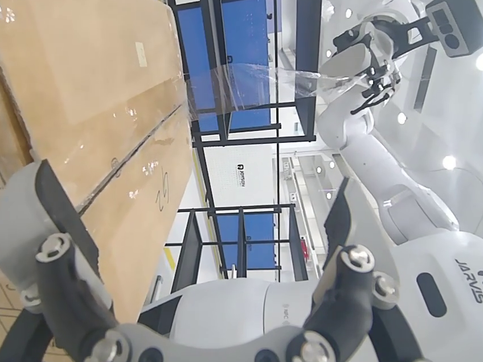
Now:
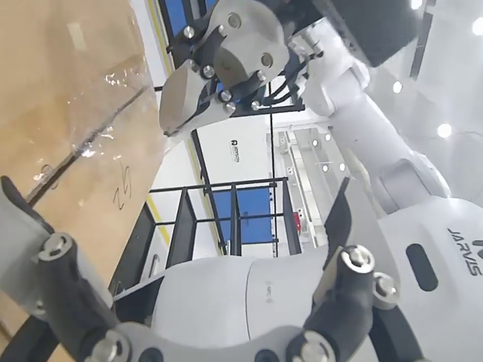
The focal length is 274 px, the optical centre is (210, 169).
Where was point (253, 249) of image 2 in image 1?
[257, 275]
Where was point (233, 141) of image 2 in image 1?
[240, 165]
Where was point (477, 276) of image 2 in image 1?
[482, 304]
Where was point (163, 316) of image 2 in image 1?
[180, 334]
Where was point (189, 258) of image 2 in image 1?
[194, 281]
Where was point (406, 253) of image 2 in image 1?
[417, 280]
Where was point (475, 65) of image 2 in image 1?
[479, 99]
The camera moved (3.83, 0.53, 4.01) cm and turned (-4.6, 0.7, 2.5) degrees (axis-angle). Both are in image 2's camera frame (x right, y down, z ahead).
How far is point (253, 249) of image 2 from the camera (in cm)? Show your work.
In image 1: (257, 275)
Lens distortion: small
Without the rotation = (257, 275) rotated by (4.6, -0.7, -2.5) degrees = (256, 248)
Disparity in x = 256 - 253 = 3 px, too small to triangulate
Estimated depth ≈ 395.2 cm
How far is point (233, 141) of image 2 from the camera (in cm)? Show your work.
In image 1: (240, 165)
Lens distortion: small
Without the rotation = (240, 165) rotated by (4.6, -0.7, -2.5) degrees = (236, 142)
Disparity in x = 236 - 233 = 3 px, too small to triangulate
Estimated depth ≈ 346.6 cm
